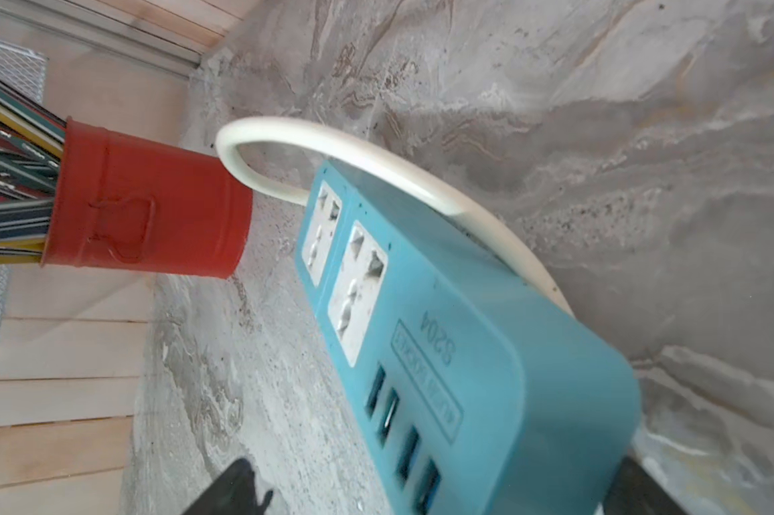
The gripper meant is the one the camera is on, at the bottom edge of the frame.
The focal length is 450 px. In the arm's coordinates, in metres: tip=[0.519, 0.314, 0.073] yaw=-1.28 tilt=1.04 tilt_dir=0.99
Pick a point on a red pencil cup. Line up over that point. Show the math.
Red pencil cup: at (150, 202)
Where the gripper would land: (438, 485)
Offset right in the image ≈ -0.264 m
Offset up in the image ≈ 0.118 m
Image right, in the arm's axes = (cos(yaw), sin(yaw)) = (cos(-1.28), sin(-1.28)) = (0.287, -0.958)
Image up, in the arm's axes = (-sin(yaw), cos(yaw)) = (0.958, 0.287)
Move = offset right × image right + offset up × image up = -0.264 × (0.287, -0.958) + 0.118 × (0.958, 0.287) = (0.037, 0.287) m
New position = tip + move = (0.519, 0.314) + (0.037, 0.287) = (0.556, 0.601) m
Length of the move = √(0.037² + 0.287²) = 0.289 m
Lined up to begin with (within 0.02 m)? 0.289 ≥ 0.02, so no
